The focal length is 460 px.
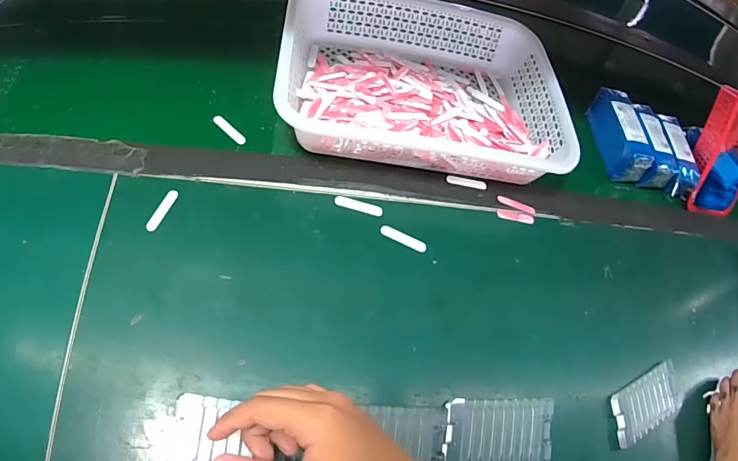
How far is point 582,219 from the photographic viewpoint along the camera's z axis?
22.02 inches

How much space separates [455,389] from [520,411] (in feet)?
0.249

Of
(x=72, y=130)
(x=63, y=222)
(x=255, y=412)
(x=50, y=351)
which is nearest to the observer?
(x=255, y=412)

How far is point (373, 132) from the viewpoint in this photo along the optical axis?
19.01 inches

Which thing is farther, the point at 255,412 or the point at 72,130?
the point at 72,130

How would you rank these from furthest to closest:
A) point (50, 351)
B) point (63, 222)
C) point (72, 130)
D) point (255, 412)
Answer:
1. point (72, 130)
2. point (63, 222)
3. point (50, 351)
4. point (255, 412)

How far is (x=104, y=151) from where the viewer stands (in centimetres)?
44.6

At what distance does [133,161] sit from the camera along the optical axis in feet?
1.469

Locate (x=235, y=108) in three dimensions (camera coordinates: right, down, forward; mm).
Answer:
(-157, -147, 519)

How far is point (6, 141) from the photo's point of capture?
42.0 centimetres

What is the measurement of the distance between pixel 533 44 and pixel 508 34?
0.043 meters

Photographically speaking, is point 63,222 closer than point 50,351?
No

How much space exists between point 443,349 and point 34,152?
0.505m

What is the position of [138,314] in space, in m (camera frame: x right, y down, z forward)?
(-0.210, 0.082, 0.381)

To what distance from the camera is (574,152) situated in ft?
1.643

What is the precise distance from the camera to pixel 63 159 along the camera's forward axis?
43.0 cm

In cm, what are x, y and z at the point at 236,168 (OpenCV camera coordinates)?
(-14.1, -6.7, 47.3)

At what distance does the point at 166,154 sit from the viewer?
1.515ft

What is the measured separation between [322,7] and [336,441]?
0.534 metres

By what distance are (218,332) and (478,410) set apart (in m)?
0.259

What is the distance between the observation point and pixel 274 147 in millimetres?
502

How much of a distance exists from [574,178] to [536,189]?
11.4 centimetres

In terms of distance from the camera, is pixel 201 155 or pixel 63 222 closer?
pixel 63 222
